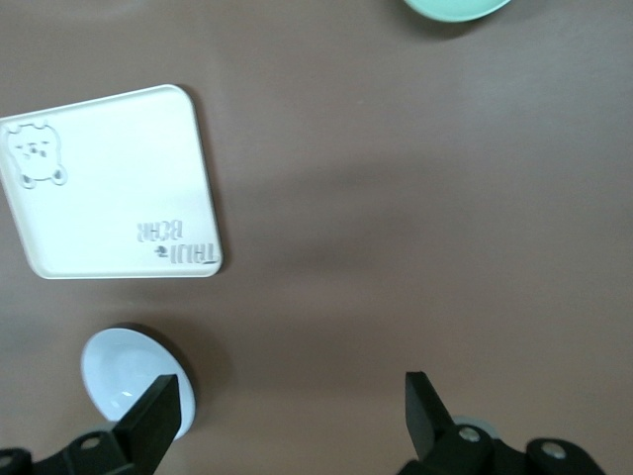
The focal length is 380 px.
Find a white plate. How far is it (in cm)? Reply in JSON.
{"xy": [106, 183], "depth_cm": 57.4}
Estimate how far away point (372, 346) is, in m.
0.521
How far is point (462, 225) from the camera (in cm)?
44.3
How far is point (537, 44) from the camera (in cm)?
37.5
